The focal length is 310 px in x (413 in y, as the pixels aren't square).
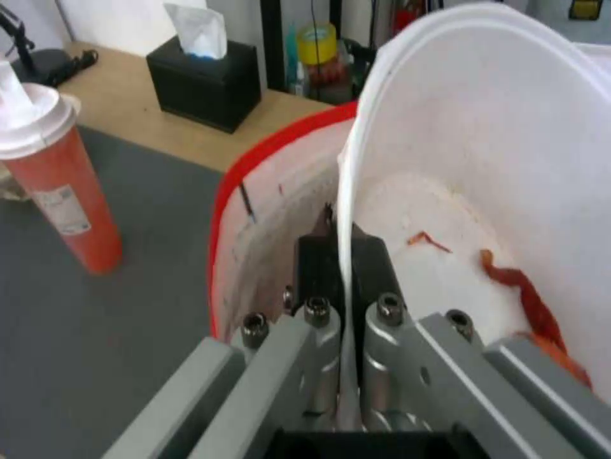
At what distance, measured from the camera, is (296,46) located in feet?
3.098

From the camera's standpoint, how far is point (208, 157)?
608 millimetres

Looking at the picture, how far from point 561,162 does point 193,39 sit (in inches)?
25.50

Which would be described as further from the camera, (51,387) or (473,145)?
(51,387)

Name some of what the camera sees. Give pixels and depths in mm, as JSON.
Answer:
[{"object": "white round bowl", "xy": [484, 159], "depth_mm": 204}]

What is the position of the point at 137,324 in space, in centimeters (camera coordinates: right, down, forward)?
(-23.0, 9.6, 41.5)

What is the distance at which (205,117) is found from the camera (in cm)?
65.7

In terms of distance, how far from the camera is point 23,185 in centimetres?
35.6

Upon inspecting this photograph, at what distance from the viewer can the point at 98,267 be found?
0.455 metres

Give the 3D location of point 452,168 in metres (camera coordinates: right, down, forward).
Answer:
(0.099, -0.031, 0.210)

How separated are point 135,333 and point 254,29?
714mm

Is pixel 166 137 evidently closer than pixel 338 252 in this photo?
No

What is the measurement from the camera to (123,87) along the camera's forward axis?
2.500ft

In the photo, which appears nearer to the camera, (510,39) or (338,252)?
(338,252)

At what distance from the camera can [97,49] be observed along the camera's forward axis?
2.916 ft

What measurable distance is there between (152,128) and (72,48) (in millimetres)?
495

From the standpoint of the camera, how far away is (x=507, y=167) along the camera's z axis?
0.201m

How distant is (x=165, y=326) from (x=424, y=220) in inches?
13.91
